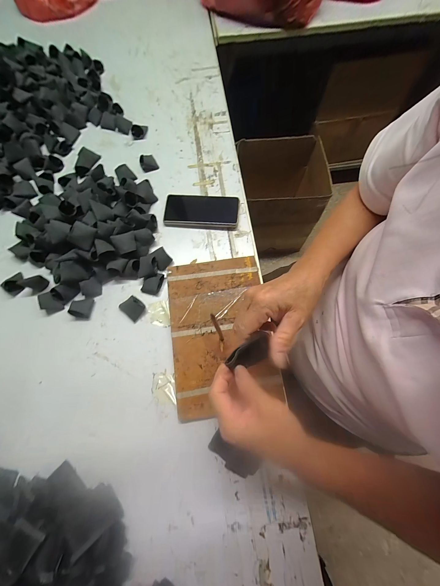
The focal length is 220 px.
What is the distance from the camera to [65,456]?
34.9cm

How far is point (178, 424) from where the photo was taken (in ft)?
1.20

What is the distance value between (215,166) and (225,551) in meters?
0.71

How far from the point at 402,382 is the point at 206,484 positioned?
1.040 feet

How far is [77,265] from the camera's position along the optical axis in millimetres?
413

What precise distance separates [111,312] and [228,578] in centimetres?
43.9

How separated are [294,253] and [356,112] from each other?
2.245ft

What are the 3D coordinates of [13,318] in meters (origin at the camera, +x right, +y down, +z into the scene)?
(-0.415, 0.052, 0.443)

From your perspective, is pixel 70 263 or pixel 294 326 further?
pixel 70 263

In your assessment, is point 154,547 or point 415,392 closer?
point 415,392

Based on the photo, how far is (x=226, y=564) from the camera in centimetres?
31.1

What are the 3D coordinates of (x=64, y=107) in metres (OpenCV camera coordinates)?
(-0.388, -0.464, 0.552)

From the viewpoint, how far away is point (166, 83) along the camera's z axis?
624mm

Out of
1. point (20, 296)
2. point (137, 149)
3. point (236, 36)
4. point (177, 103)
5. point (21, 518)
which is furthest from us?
point (236, 36)

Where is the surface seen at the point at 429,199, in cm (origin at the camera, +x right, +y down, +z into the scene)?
(17.9, -8.0, 18.9)

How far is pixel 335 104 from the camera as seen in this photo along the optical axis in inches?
37.03

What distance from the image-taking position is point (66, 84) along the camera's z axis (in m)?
0.59

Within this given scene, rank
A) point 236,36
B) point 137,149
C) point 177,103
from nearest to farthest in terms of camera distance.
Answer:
1. point 137,149
2. point 177,103
3. point 236,36

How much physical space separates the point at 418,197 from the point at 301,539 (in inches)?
18.07

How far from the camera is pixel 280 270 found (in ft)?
1.76

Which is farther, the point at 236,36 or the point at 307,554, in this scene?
the point at 236,36

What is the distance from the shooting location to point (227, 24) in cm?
67.6

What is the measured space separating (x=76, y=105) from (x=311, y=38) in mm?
753
